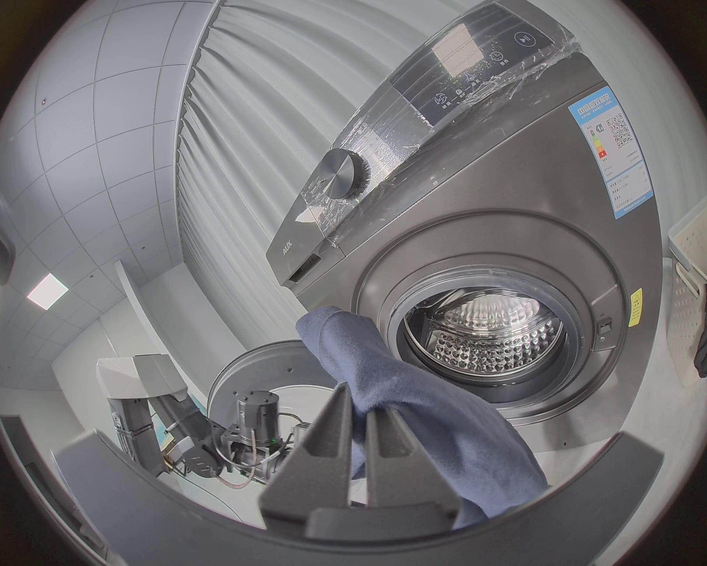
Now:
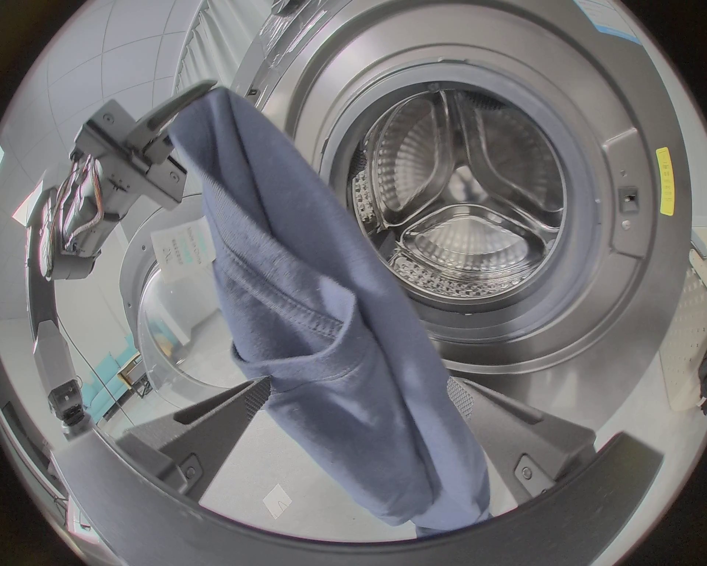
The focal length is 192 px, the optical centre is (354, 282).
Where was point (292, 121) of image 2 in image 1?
[358, 288]
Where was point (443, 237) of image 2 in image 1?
[470, 311]
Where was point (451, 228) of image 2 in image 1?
[474, 305]
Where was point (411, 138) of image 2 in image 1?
hidden
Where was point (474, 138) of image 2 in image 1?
hidden
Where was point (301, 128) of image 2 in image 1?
[367, 293]
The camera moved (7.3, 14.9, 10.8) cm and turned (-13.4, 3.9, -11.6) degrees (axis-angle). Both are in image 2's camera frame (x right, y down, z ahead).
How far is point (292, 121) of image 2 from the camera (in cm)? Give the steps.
Match in image 1: (358, 288)
Lens distortion: too large to triangulate
Estimated depth ~ 20.1 cm
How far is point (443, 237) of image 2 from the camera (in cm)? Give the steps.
Match in image 1: (470, 311)
Lens distortion: too large to triangulate
Estimated depth ~ 47.0 cm
